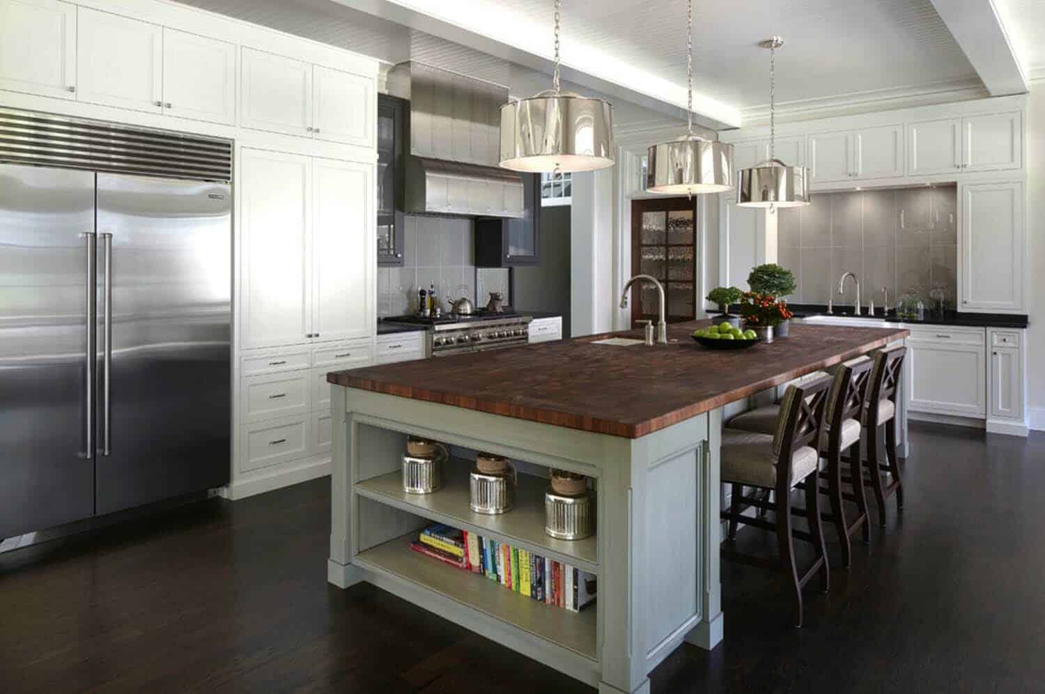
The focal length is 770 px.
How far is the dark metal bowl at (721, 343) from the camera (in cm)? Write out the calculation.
Edges: (691, 338), (758, 340)
Real size ≈ 35.3 cm
Apparent size = √((758 - 691)² + (340 - 338)²) = 67 px
Depth = focal length · real size / apparent size = 770 · 35.3 / 67 = 405.7 cm
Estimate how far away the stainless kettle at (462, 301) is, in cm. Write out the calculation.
Edges: (463, 283), (463, 316)
Real size ≈ 27.7 cm
Apparent size = 316 - 283 = 33 px
Depth = focal length · real size / apparent size = 770 · 27.7 / 33 = 646.3 cm
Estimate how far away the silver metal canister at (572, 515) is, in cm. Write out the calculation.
Edges: (569, 495), (569, 541)
Real size ≈ 15.5 cm
Apparent size = 541 - 495 = 46 px
Depth = focal length · real size / apparent size = 770 · 15.5 / 46 = 259.5 cm
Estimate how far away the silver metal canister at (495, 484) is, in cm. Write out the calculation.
Edges: (492, 454), (492, 515)
Real size ≈ 23.0 cm
Apparent size = 515 - 454 = 61 px
Depth = focal length · real size / apparent size = 770 · 23.0 / 61 = 290.3 cm
